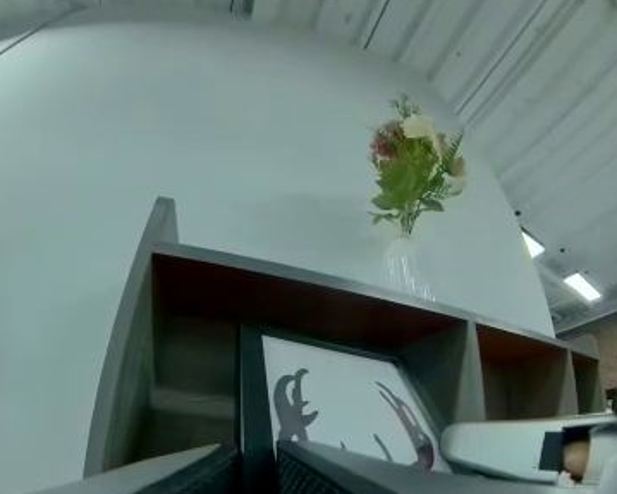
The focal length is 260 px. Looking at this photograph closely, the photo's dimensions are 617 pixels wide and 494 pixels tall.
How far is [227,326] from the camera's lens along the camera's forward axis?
0.278 meters

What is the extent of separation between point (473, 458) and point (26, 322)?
0.432m

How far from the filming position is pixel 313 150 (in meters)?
0.550

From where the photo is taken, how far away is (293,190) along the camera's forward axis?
0.456 m

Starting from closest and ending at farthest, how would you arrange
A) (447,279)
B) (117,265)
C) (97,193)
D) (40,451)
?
(40,451)
(117,265)
(97,193)
(447,279)

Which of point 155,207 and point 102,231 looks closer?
point 155,207

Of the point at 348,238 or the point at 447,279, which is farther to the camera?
the point at 447,279

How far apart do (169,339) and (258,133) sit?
0.436 meters

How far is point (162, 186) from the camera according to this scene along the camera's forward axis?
36.4cm

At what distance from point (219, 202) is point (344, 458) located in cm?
37.1

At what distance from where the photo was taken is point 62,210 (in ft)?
0.922

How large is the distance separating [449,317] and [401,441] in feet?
0.487

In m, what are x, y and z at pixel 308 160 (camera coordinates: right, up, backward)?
(0.003, 0.167, -0.522)

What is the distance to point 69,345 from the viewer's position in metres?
0.196

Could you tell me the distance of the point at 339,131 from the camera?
2.105ft

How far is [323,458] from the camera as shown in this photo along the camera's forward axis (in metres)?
0.075

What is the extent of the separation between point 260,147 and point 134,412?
477 mm

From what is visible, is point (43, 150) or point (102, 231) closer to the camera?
point (102, 231)

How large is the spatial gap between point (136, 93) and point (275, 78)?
15.27 inches

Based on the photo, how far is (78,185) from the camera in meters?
0.314

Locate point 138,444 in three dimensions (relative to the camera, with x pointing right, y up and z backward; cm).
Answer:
(-14.5, -16.8, -14.9)

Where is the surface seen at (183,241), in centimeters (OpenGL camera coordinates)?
(-16.4, 1.3, -32.2)

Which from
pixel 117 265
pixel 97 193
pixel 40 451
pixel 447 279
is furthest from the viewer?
pixel 447 279
